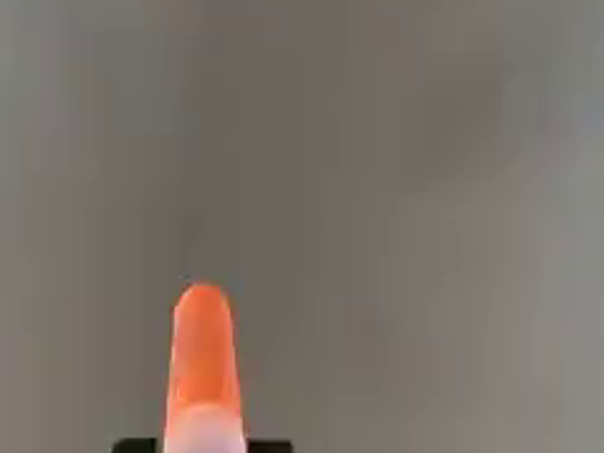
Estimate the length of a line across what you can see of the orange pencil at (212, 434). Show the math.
Physical size ≈ 1.3 cm
Edges: (165, 431), (246, 437)
Size in the image = √((246 − 165)² + (437 − 431)²) = 81 px
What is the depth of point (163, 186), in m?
0.343
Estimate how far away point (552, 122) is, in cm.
30.6
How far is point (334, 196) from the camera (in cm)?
33.4
